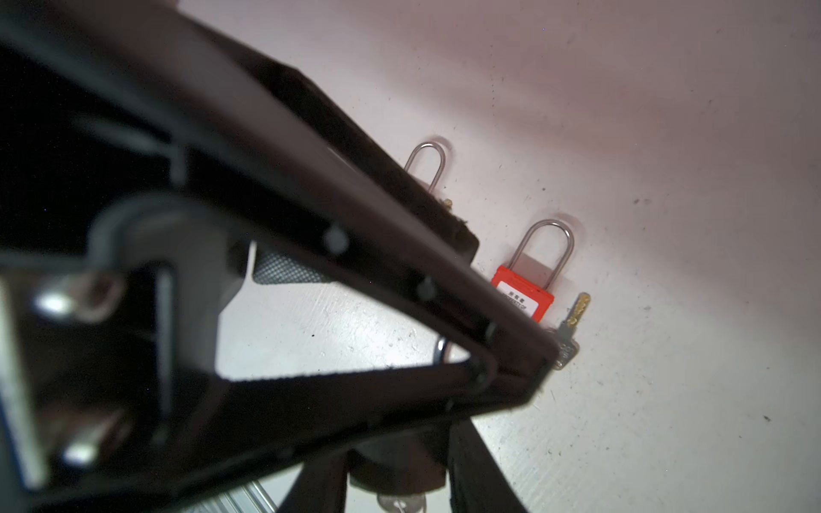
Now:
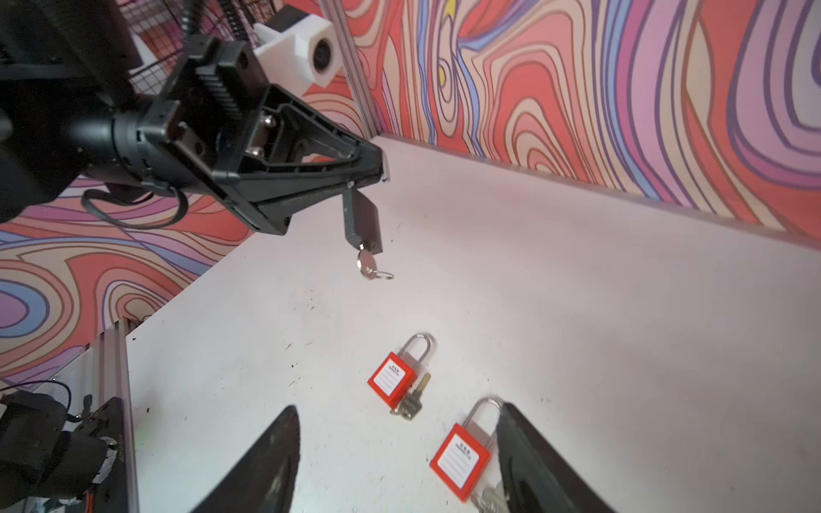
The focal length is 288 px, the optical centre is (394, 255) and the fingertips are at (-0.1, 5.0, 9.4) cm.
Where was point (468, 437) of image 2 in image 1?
[519, 281]
